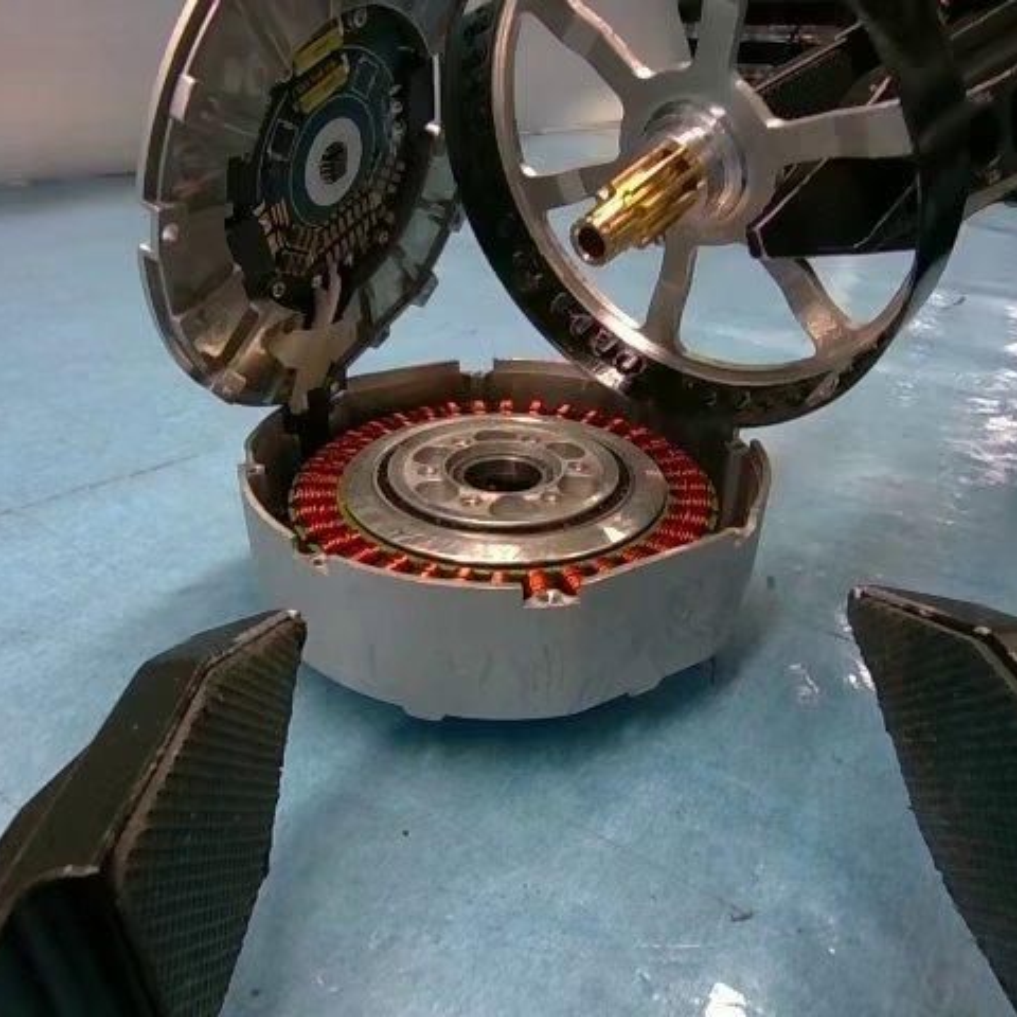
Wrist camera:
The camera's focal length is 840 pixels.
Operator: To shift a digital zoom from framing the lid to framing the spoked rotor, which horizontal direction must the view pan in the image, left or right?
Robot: right
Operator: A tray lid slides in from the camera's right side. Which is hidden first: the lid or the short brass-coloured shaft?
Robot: the short brass-coloured shaft
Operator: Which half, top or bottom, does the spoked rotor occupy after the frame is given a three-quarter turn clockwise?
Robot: top
